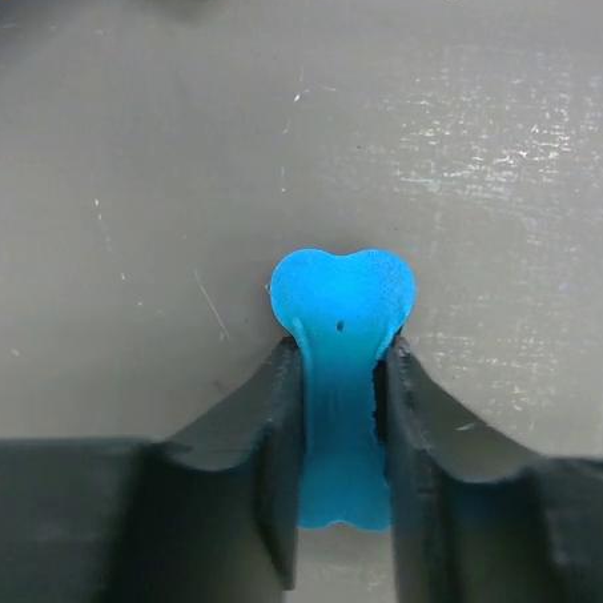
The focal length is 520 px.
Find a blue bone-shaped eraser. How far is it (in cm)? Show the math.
Location: (342, 304)
Endpoints: (338, 520), (343, 255)
Size in pixels = √((343 − 338)² + (520 − 255)²) = 265 px
True size ≈ 6.8 cm
Depth = focal length × true size ÷ size in pixels = 520 × 6.8 ÷ 265 = 13.3 cm
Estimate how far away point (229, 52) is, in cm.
14.9
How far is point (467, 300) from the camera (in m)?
0.15
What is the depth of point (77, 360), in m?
0.15
